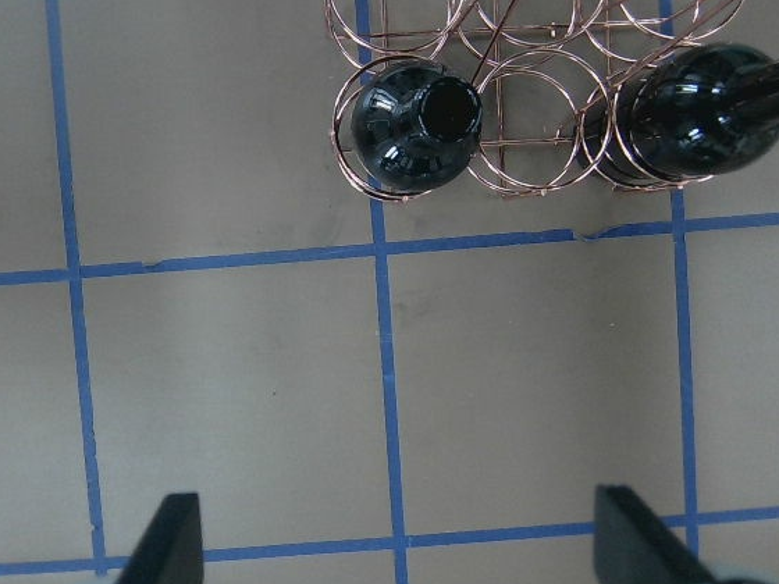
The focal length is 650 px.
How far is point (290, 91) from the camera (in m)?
0.51
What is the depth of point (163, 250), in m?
0.52
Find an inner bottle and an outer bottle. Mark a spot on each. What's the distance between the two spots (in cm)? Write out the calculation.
Inner bottle: pixel (413, 118), depth ≈ 26.7 cm
Outer bottle: pixel (697, 118), depth ≈ 34.3 cm
Gap in the image plane ≈ 16.0 cm
Depth gap = 34.3 - 26.7 = 7.6 cm
Distance = sqrt(gap in the image plane^2 + depth gap^2) = sqrt(16.0^2 + 7.6^2) = 17.7 cm
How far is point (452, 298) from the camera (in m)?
0.52
